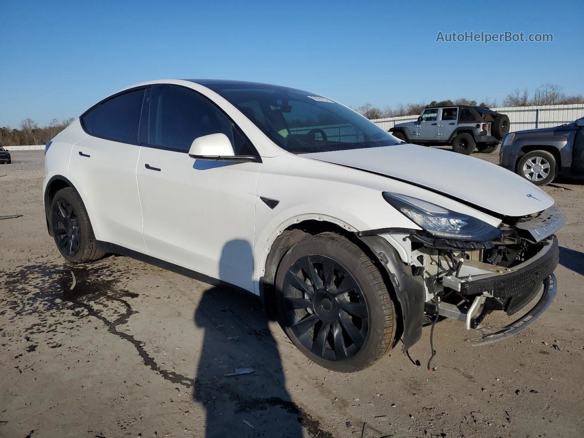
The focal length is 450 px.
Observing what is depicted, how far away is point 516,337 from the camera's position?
125 inches

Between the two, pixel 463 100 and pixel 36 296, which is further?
pixel 463 100

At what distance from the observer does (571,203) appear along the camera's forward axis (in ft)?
25.0

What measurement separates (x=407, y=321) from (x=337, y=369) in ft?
1.88

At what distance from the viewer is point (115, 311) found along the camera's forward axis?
143 inches

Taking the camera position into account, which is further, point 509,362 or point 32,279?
point 32,279

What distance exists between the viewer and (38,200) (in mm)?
9430

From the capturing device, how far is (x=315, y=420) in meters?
2.31

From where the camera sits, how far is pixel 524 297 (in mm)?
2654

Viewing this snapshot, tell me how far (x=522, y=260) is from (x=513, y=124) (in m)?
28.2

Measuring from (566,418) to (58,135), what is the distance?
4902mm

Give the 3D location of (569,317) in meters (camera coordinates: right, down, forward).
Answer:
(2.08, 0.74, 3.41)

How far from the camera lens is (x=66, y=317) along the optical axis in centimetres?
354

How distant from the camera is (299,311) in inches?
110

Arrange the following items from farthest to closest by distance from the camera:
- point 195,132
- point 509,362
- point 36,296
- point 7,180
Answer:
1. point 7,180
2. point 36,296
3. point 195,132
4. point 509,362

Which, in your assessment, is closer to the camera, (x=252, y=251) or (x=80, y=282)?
(x=252, y=251)

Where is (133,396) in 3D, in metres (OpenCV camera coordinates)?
(-0.88, 0.98, 2.52)

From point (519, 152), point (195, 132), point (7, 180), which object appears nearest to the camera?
point (195, 132)

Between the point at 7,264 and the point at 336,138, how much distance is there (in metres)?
3.96

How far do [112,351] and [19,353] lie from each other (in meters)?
0.60

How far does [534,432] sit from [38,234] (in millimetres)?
6329

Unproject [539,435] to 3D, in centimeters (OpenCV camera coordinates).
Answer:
(119, 104, 218)

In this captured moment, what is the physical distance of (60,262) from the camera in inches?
197
